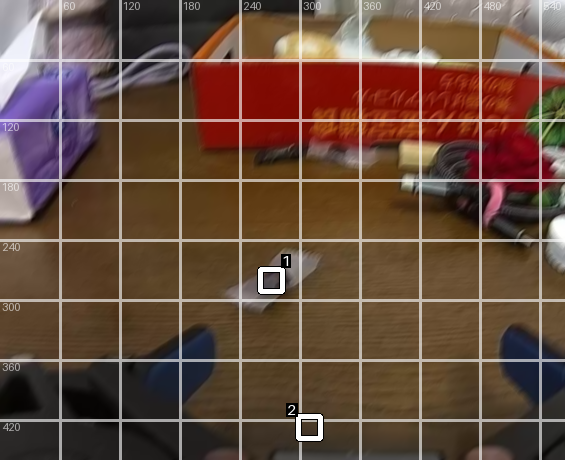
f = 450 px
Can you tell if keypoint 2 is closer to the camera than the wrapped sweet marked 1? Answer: yes
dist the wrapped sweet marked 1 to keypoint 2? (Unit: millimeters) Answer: 72
